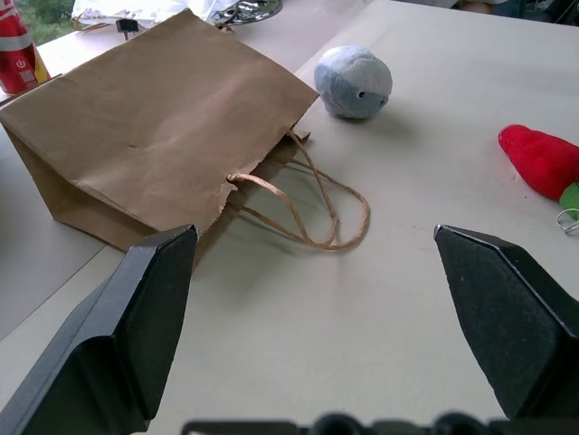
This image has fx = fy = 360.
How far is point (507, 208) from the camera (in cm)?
30.6
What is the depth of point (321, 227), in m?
0.284
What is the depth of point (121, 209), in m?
0.228
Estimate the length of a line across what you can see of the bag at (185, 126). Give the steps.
Physical span ~ 23.2 cm
Edges: (44, 200), (289, 72)
Span in pixels = sqrt((289 - 44)**2 + (200 - 72)**2) = 276 px
